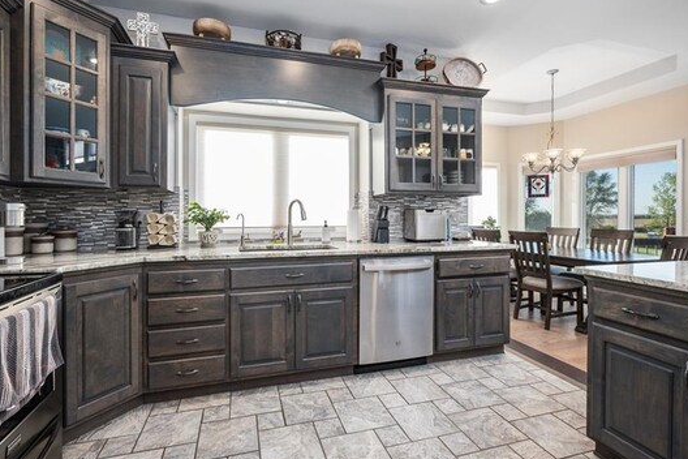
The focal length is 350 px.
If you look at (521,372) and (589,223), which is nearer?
(521,372)

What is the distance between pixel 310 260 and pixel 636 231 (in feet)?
16.0

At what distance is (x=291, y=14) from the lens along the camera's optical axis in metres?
2.78

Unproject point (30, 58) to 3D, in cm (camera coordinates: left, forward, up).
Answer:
(173, 185, 94)

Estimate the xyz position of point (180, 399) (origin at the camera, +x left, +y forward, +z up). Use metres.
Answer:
(1.06, 2.25, -1.09)

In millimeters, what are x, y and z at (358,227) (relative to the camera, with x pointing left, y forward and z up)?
(-135, 3331, 21)

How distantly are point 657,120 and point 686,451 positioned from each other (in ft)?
15.4

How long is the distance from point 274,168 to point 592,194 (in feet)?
16.5

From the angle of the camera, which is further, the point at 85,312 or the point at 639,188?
the point at 639,188

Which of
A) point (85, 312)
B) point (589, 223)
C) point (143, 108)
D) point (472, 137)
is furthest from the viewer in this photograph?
point (589, 223)

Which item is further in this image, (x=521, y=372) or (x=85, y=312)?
(x=521, y=372)

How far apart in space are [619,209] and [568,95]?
1765 millimetres

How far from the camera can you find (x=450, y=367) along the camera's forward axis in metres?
2.83

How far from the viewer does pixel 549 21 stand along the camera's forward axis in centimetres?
298

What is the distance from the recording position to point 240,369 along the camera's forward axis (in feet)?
7.62

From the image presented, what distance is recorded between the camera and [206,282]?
2.23m

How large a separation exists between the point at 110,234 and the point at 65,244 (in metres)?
0.32

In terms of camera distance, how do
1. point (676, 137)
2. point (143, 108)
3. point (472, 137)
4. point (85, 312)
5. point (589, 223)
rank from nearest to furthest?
point (85, 312), point (143, 108), point (472, 137), point (676, 137), point (589, 223)

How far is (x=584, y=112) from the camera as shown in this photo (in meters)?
5.47

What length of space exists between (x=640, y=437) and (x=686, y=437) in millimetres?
194

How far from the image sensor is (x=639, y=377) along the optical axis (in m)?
1.53

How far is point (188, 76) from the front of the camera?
2556 millimetres

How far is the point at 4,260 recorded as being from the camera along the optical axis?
1823 mm
